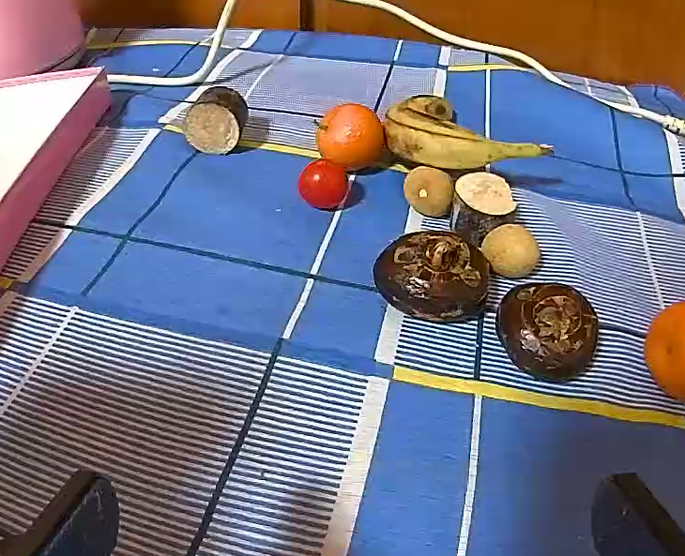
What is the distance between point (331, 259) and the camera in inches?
10.74

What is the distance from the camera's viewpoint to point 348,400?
21.0 centimetres

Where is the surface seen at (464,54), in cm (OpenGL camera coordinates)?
(10.2, 18.9, -45.6)

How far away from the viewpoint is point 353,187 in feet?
1.059

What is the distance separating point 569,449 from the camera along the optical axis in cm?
19.4

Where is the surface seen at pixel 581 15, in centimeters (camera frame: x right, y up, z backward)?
(21.9, 24.5, -46.3)

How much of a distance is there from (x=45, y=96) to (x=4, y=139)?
43mm

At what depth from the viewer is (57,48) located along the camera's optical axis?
0.422m

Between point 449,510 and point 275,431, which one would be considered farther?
point 275,431

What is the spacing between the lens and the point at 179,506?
0.559ft

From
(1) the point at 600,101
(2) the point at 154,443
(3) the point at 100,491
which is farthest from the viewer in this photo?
(1) the point at 600,101

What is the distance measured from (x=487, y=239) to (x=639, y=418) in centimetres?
10.9

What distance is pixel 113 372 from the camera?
0.212 meters

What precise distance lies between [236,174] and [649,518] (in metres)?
0.286

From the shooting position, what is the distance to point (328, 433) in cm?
19.8

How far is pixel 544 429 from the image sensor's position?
201 mm

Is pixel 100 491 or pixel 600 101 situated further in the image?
pixel 600 101

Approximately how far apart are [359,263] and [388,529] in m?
0.134

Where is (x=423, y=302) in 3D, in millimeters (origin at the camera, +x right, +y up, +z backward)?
(33, -10, -235)

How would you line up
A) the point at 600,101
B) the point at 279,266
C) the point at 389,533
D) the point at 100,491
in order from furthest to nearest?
the point at 600,101
the point at 279,266
the point at 389,533
the point at 100,491

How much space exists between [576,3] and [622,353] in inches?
14.74

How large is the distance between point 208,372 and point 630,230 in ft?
0.797

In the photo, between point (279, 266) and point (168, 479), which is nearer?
point (168, 479)
